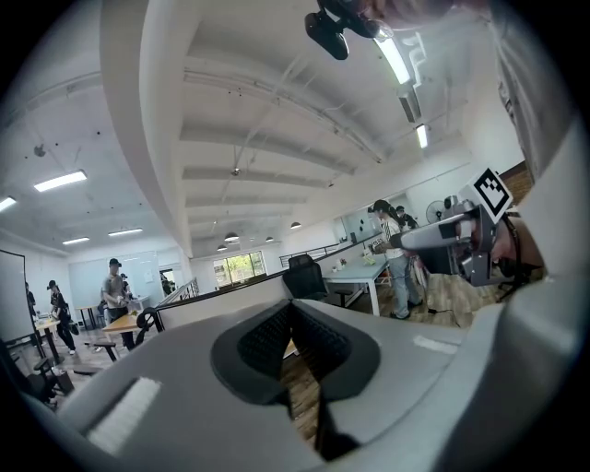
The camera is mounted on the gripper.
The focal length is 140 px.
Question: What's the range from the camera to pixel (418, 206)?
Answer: 373 centimeters.

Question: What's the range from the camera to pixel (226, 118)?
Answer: 196 centimeters.

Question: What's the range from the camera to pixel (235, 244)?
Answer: 598 centimeters.

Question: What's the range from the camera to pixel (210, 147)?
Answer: 253 centimeters.

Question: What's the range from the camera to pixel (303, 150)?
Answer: 344 centimeters.

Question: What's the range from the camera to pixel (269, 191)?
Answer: 532 centimeters.

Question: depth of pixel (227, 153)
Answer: 289 centimeters.

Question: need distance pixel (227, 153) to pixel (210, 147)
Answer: 44 centimeters.

